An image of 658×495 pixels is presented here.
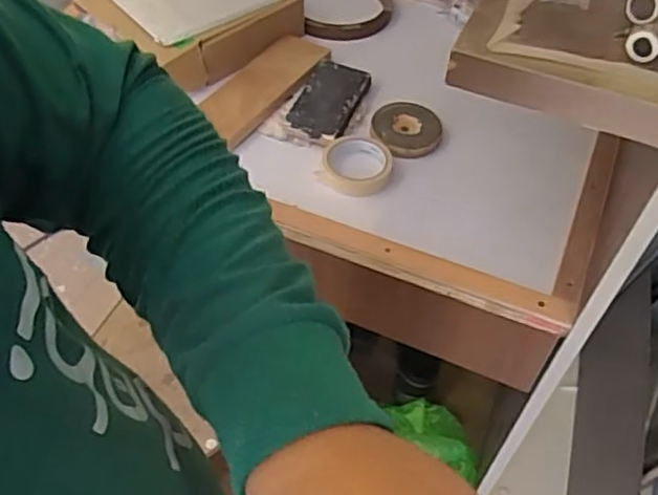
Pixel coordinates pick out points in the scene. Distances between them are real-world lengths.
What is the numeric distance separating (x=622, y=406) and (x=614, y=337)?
136 millimetres

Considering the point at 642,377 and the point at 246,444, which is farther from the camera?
the point at 642,377

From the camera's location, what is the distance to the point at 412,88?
96.7 centimetres

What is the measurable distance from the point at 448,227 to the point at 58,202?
58.9cm

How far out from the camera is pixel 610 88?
1.746ft

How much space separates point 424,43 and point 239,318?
0.899 metres

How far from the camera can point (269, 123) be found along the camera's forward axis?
3.122 feet

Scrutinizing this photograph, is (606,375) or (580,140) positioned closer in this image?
(580,140)

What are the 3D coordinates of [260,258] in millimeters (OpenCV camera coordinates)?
(-32, 5, 303)

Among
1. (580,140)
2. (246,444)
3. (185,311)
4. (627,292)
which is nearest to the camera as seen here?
(246,444)

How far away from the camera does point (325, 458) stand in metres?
0.241

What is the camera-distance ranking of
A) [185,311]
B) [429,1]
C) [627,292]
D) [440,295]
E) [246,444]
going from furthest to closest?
[627,292]
[429,1]
[440,295]
[185,311]
[246,444]

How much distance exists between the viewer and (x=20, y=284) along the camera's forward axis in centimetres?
25.3

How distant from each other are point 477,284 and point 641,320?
27.04 inches

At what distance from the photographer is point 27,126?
0.304 meters

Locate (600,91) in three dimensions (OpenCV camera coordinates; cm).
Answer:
(22.0, -12.6, 53.0)

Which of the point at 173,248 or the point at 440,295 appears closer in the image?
the point at 173,248

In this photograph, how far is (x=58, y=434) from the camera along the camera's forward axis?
0.255 m

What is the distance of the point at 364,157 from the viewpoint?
2.987 feet

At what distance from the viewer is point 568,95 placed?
1.773 feet

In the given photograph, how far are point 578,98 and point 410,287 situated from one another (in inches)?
13.20

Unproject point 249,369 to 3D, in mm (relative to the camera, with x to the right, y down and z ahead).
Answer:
(-31, 49, 261)

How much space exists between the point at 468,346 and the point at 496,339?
5.1 centimetres
